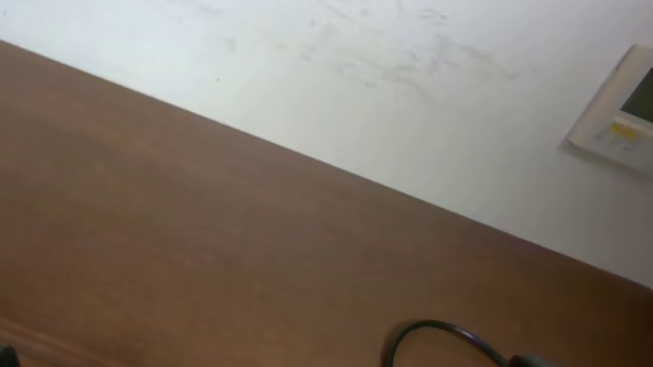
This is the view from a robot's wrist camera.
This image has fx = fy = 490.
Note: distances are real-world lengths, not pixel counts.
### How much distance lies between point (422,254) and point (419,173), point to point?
14.1 cm

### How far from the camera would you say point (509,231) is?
68.9 cm

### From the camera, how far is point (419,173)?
65.1 cm

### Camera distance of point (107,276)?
32.0 cm

